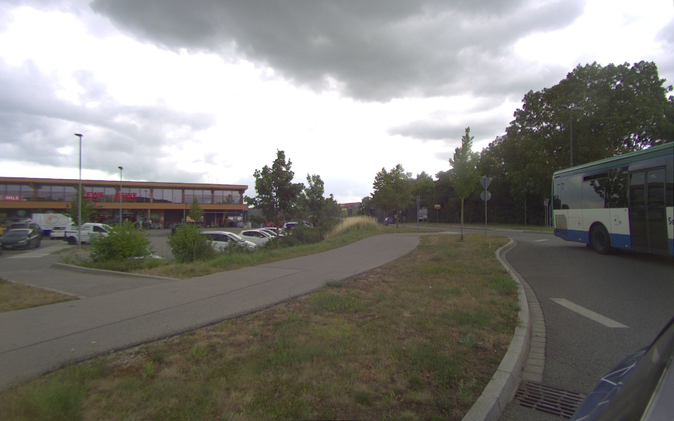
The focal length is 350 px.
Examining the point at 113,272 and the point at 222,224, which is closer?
the point at 113,272

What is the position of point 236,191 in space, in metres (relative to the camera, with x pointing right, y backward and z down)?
(-19.67, -71.56, -3.05)

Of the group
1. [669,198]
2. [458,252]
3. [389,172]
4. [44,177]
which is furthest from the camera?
[44,177]

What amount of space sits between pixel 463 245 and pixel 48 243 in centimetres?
3486

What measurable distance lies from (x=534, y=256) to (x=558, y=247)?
3219mm

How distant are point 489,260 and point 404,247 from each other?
412cm

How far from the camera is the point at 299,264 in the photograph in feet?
30.3

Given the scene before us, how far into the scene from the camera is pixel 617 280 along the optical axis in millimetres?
7025

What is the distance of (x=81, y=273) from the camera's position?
925cm

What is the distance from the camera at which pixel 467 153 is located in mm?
16679

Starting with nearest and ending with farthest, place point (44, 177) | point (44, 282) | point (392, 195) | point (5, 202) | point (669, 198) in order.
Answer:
point (44, 282) → point (669, 198) → point (392, 195) → point (5, 202) → point (44, 177)

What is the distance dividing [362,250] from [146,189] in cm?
6331

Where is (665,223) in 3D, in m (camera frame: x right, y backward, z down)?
(8.31, -8.70, 0.42)

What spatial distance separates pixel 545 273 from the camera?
26.4 ft

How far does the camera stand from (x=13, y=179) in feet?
180

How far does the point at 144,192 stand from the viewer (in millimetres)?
64619

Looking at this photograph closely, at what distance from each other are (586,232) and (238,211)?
65338mm

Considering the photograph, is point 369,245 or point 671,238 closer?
point 671,238

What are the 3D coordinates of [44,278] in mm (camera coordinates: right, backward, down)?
(-7069, -8540, 1700)

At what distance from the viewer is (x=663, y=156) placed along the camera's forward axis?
28.5 feet

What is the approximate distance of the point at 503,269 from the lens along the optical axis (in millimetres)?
7918

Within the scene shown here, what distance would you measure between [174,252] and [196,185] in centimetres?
5785

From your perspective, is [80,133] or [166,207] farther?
[166,207]
